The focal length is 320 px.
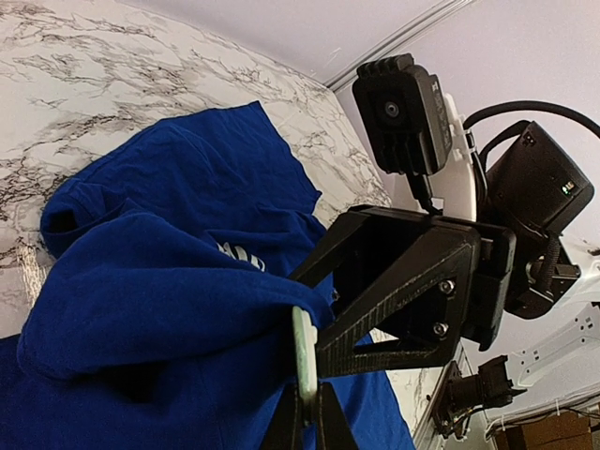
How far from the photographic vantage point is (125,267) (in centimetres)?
11.6

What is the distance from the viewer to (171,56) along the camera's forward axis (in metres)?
0.34

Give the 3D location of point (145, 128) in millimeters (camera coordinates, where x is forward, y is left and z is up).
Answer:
(262, 151, 96)

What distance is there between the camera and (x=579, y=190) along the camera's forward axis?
14.1cm

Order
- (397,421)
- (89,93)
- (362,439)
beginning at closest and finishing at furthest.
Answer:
(89,93) < (362,439) < (397,421)

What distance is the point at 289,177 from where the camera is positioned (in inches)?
16.50

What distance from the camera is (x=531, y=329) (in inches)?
23.25

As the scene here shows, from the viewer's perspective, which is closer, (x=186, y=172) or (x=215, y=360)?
(x=215, y=360)

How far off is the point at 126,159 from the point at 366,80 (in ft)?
0.67

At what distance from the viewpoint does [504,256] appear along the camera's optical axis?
0.408ft

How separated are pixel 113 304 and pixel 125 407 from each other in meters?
0.04

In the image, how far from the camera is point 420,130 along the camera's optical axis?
4.95 inches

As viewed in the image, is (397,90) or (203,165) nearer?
(397,90)

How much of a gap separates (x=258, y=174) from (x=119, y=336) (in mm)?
292

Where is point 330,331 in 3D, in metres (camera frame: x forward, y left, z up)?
(0.102, -0.008, -0.033)

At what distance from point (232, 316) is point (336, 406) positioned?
0.146 ft

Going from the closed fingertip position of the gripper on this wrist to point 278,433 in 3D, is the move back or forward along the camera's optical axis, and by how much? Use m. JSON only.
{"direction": "back", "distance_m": 0.029}

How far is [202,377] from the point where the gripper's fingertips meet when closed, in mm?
38

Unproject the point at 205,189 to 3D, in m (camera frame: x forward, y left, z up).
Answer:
(0.290, 0.096, 0.039)

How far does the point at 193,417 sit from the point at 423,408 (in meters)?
0.46

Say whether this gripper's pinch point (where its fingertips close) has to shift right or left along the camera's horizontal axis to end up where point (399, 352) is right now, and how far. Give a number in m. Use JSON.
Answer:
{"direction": "right", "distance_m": 0.037}

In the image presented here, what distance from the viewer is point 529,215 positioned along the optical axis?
164mm

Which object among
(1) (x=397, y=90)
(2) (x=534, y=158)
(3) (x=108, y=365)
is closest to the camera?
(3) (x=108, y=365)

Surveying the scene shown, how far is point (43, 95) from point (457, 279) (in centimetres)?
32.5

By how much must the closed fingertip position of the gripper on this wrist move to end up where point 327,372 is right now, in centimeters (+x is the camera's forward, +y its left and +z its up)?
(0.7, -0.6, 0.5)

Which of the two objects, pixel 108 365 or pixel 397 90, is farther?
pixel 397 90

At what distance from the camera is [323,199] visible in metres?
0.47
